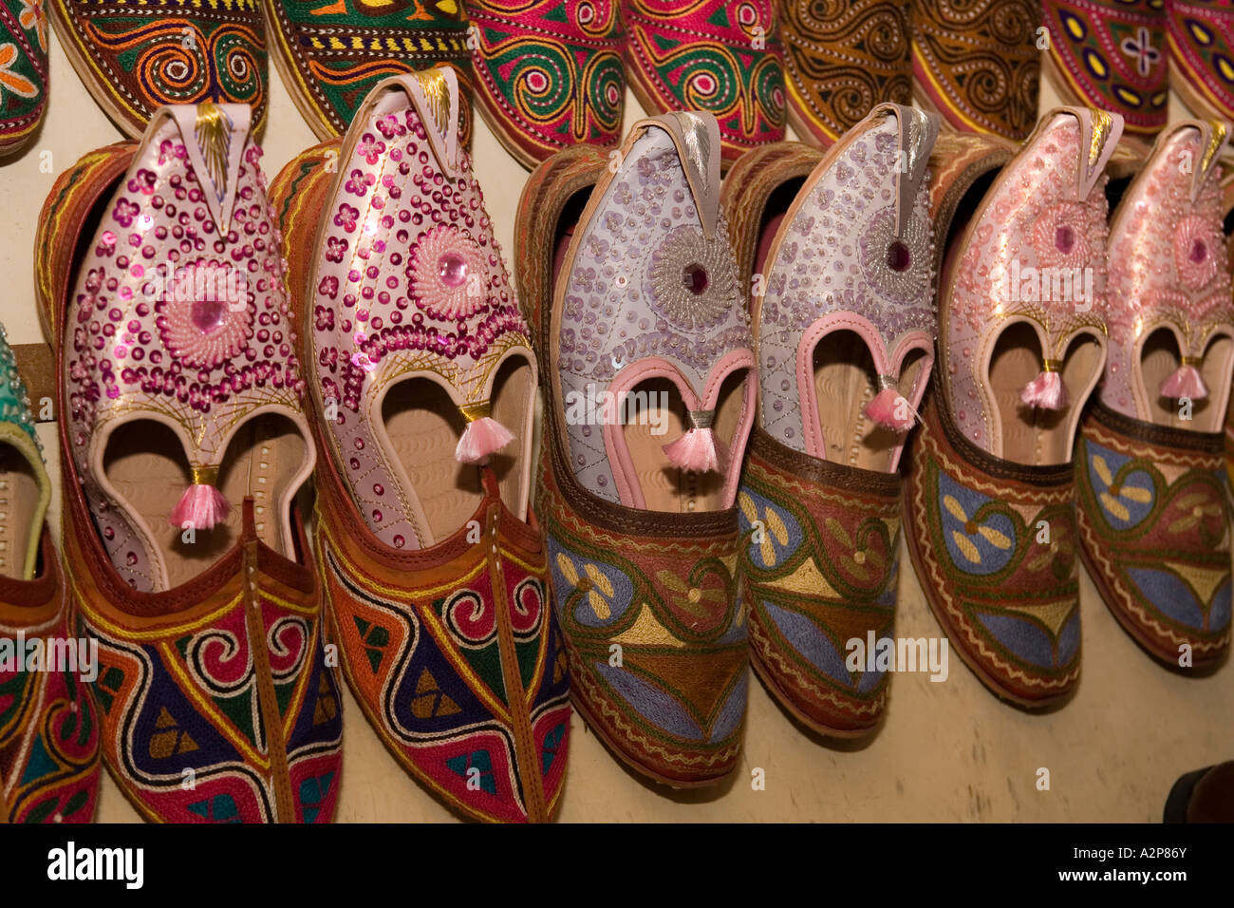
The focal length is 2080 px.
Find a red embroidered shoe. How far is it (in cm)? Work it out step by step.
Location: (426, 457)
Edge pixels: (377, 86), (481, 816)
Span in pixels = sqrt((481 - 377)^2 + (816 - 86)^2) = 737 px
Actual span ≈ 27.1 cm
Depth = focal length * actual span / span in pixels = 2080 * 27.1 / 737 = 76.5 cm
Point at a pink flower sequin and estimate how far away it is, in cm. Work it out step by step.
Location: (448, 274)
Edge pixels: (437, 226), (457, 319)
Span in pixels = sqrt((457 - 437)^2 + (319 - 226)^2) = 95 px
Actual span ≈ 3.4 cm
Depth = focal length * actual span / span in pixels = 2080 * 3.4 / 95 = 74.4 cm
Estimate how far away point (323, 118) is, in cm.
82.0
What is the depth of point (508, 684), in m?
0.77
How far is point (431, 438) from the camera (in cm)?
80.6
